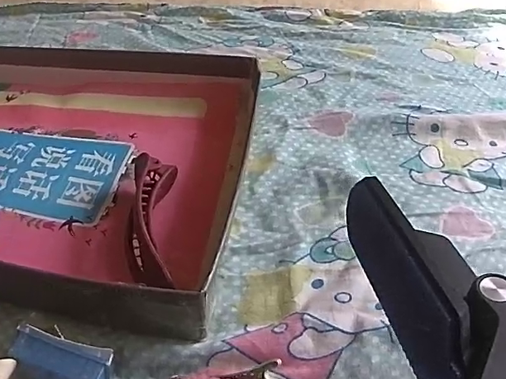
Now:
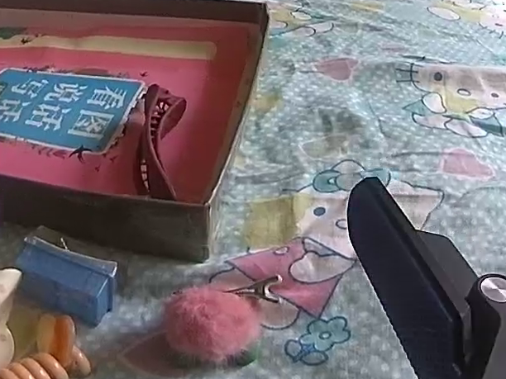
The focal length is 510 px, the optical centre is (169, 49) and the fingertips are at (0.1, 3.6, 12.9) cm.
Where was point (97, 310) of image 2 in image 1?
out of view
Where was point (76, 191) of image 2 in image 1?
[67, 277]
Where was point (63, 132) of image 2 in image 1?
[51, 201]
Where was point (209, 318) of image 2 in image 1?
out of view
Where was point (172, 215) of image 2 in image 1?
[167, 301]
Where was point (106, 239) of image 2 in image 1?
[100, 320]
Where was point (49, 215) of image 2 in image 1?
[41, 295]
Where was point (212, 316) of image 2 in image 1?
out of view
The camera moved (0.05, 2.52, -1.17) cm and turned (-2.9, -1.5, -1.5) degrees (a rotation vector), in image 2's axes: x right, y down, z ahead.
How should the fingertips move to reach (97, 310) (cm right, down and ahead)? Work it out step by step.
In image 1: out of view, so can't triangulate
Estimated depth: about 19.8 cm
Right of the camera: about -3.1 cm
Down from the camera: about 11.3 cm
From the fingertips = (right, down, depth) - fingertips = (-3.1, 11.3, 19.8) - (0.1, 3.6, 12.9) = (-3.2, 7.7, 6.9) cm
Would the fingertips close on that exact spot? no
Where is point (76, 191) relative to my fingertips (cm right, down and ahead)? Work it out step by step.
In image 1: (67, 277)
Lens distortion: too large to triangulate
Estimated depth: about 22.5 cm
Right of the camera: about -4.3 cm
Down from the camera: about 6.5 cm
From the fingertips = (right, down, depth) - fingertips = (-4.3, 6.5, 22.5) - (0.1, 3.6, 12.9) = (-4.4, 2.9, 9.6) cm
Would the fingertips close on that exact spot? no
